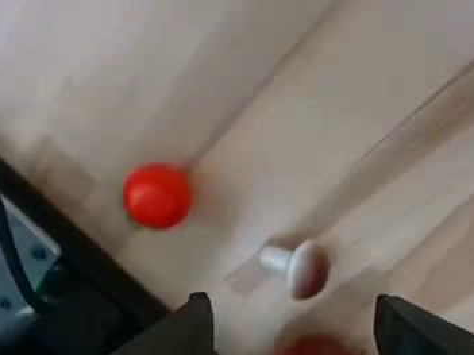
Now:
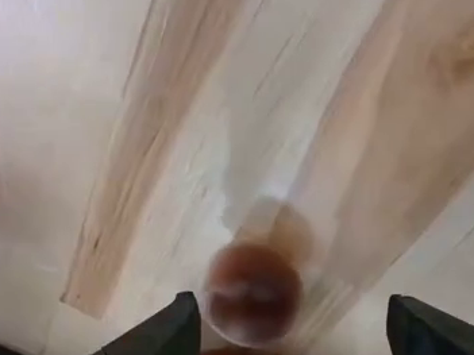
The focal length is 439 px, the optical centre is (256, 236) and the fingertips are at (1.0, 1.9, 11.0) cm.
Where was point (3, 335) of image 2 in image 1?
[165, 292]
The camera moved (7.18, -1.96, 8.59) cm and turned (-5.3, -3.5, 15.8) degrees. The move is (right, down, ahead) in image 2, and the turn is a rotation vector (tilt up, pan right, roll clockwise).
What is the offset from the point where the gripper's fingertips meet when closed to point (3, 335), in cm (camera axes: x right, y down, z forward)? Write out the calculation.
Match in image 1: (165, 292)
Lens distortion: small
Without the rotation = (165, 292) rotated by (5.3, 3.5, -15.8) degrees = (206, 270)
Disparity in x = 206 − 3 = 203 px
Pixels from centre = 206 − 256 = -50 px
Depth = (focal length × move right − pixels from centre × move ahead) / disparity = (439 × 7.18 − (-50) × 8.59) / 203 = (3152.02 − (-429.5)) / 203 = 3581.52 / 203 = 17.6 cm
Right of the camera ≈ -10.3 cm
Down from the camera ≈ 4.0 cm
Offset = (right, down, depth) − fingertips = (-10.3, 4.0, 17.6) − (1.0, 1.9, 11.0) = (-11.3, 2.1, 6.6) cm
Between the fingers? no
